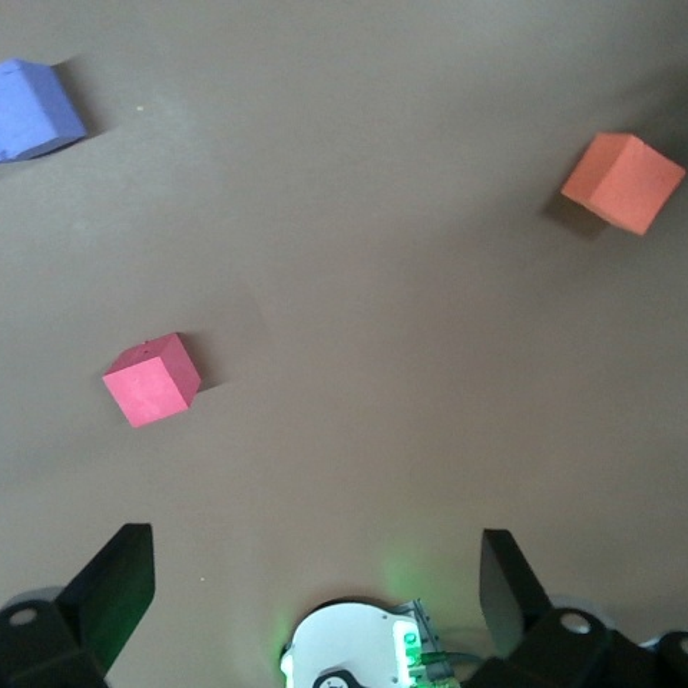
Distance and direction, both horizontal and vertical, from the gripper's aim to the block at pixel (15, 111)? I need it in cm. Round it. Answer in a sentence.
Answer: Lining up the fingers on the block at pixel (15, 111) means moving them 25 centimetres left and 22 centimetres up.
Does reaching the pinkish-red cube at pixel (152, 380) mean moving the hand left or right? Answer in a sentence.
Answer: In the photo, the pinkish-red cube at pixel (152, 380) is found to the left of the gripper.
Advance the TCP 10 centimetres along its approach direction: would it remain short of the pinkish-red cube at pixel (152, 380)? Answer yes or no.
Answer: yes
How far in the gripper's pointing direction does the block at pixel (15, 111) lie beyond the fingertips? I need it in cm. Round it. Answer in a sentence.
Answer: The forward offset of the block at pixel (15, 111) from the gripper's fingertips along the gripper's pointing direction is 27 centimetres.
